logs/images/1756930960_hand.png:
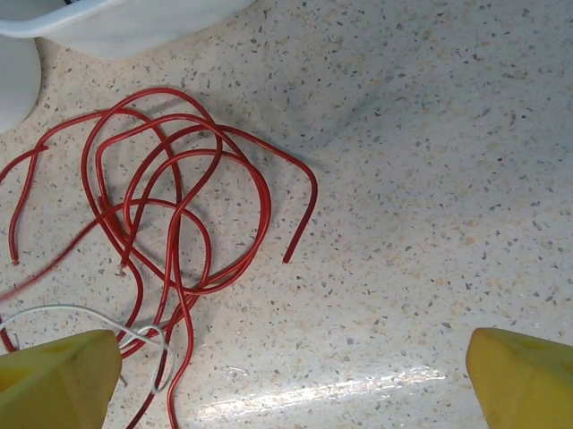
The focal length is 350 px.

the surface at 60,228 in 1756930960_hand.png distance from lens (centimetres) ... 22.9
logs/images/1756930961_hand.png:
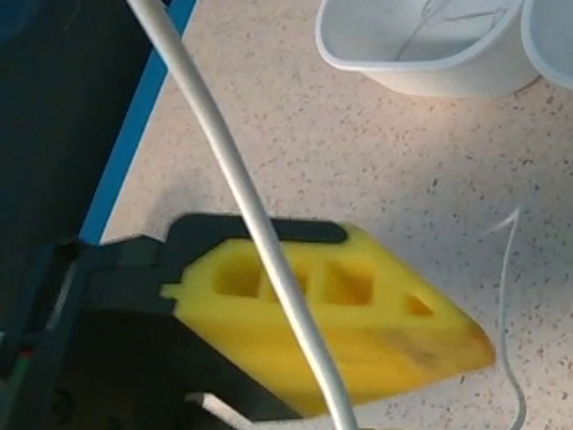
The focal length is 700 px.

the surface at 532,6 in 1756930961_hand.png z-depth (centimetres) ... 33.5
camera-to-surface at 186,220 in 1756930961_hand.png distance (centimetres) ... 15.9
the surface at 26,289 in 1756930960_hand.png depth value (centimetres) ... 23.8
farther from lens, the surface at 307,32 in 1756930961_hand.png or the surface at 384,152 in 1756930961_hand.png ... surface at 307,32 in 1756930961_hand.png
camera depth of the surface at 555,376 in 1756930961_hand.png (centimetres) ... 33.1
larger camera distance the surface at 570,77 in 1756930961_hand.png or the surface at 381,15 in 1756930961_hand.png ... surface at 381,15 in 1756930961_hand.png
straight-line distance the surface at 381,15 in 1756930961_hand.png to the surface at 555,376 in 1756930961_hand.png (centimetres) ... 28.1
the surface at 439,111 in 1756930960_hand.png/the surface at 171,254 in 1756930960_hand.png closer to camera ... surface at 439,111 in 1756930960_hand.png
